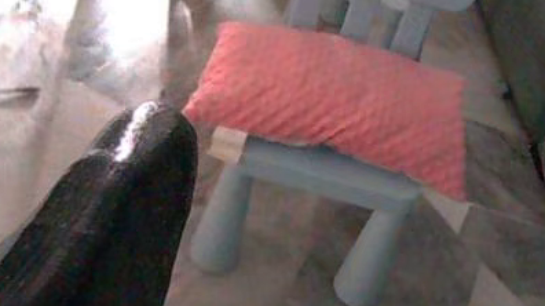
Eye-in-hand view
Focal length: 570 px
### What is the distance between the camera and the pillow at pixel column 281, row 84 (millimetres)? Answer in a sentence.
The pillow at pixel column 281, row 84 has a depth from the camera of 800 mm.

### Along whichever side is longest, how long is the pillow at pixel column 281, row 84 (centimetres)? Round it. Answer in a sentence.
The span of the pillow at pixel column 281, row 84 along its longest direction is 39 cm.

